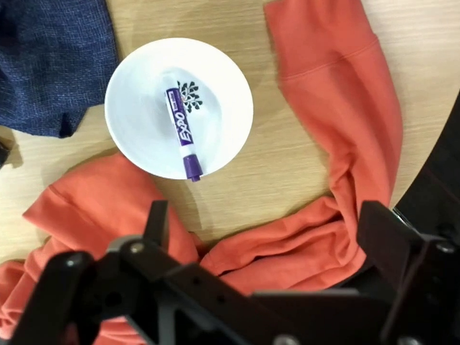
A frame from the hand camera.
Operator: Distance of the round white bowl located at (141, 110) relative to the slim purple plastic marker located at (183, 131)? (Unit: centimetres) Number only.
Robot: 6.2
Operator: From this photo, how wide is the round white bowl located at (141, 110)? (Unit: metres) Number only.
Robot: 0.150
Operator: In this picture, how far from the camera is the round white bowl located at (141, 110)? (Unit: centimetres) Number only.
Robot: 40.1
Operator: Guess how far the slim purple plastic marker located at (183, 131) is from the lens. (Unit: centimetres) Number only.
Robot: 37.6
